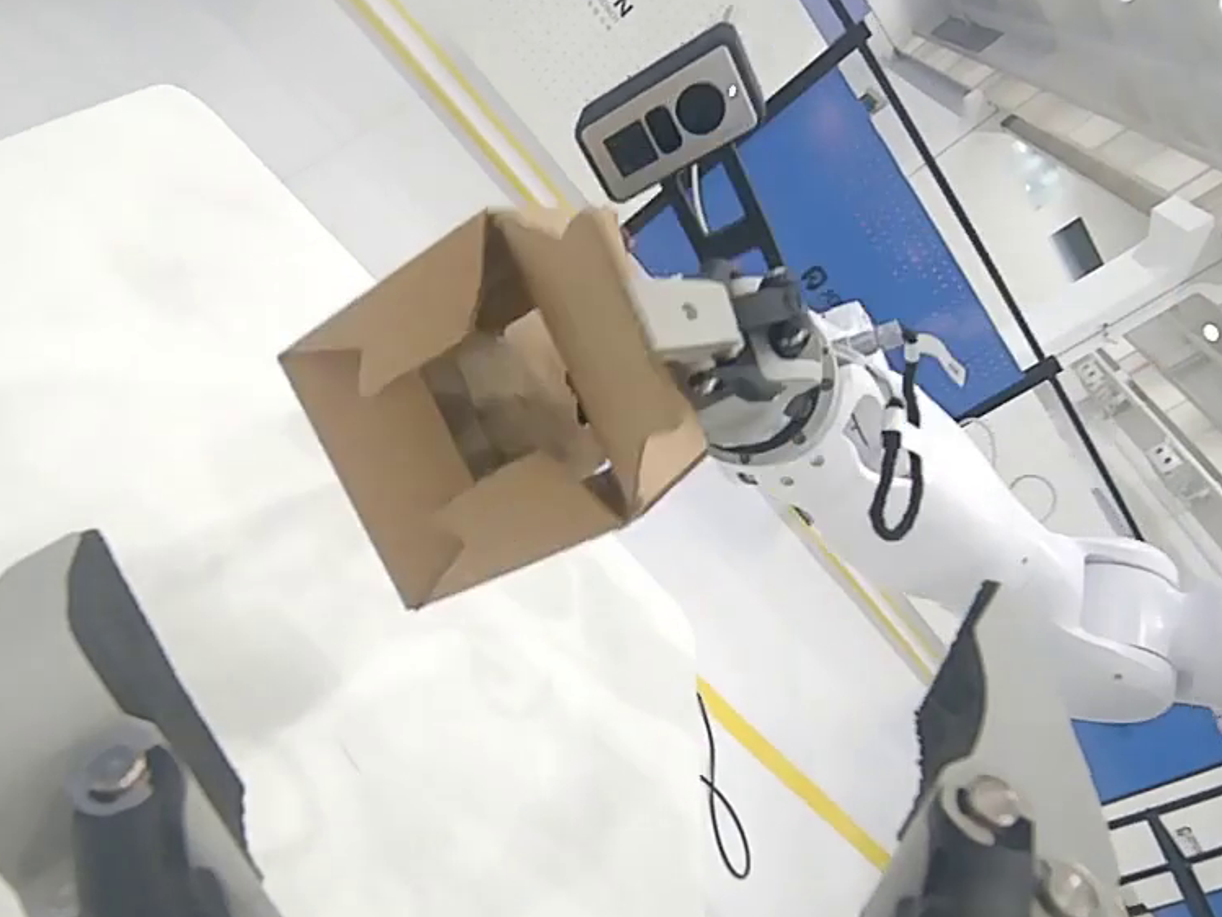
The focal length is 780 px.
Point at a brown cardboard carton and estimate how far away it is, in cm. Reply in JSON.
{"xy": [491, 405], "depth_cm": 21.1}
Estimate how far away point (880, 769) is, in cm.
274.7
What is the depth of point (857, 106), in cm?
256.7
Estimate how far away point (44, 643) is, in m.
0.080
